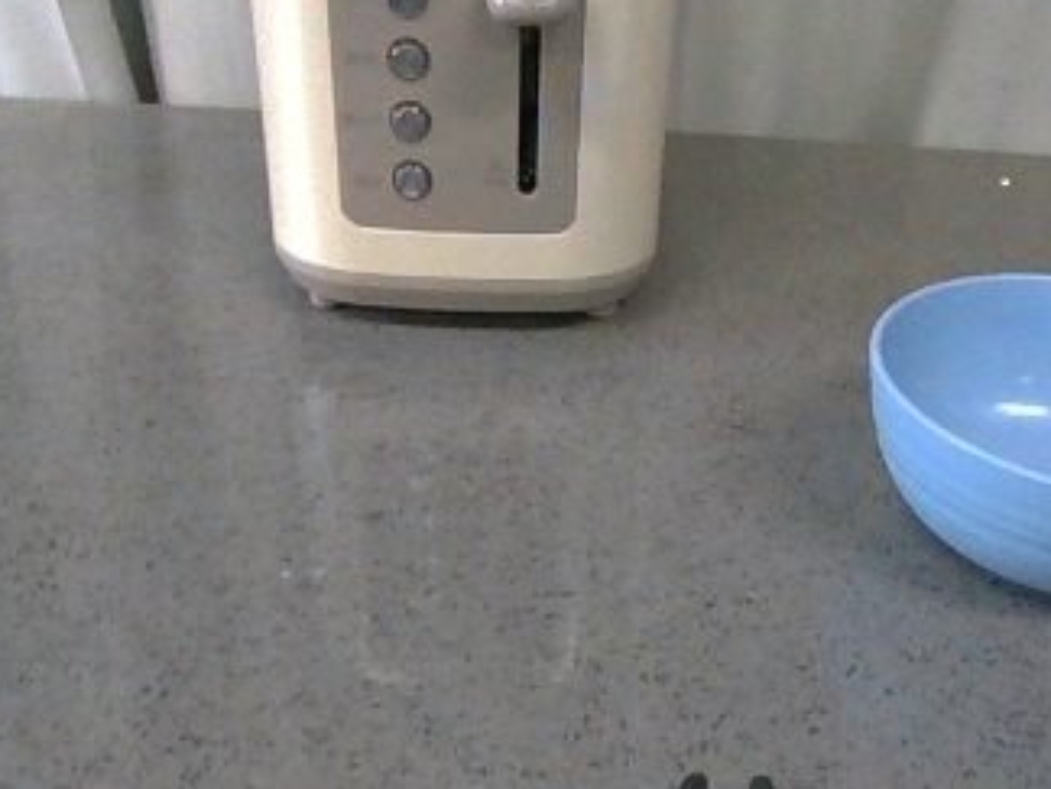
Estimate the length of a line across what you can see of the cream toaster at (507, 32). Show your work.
Physical size ≈ 14.1 cm
Edge pixels: (254, 32), (669, 32)
Apparent size = 669 − 254 = 415 px
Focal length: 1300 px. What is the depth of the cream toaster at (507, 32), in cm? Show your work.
Depth = focal length × physical size ÷ apparent size = 1300 × 14.1 ÷ 415 = 44.2 cm
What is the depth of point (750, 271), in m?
0.561
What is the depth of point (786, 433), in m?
0.446
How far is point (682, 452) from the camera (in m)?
0.433
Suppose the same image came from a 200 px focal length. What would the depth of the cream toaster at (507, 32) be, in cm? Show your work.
Depth = focal length × physical size ÷ apparent size = 200 × 14.1 ÷ 415 = 6.8 cm
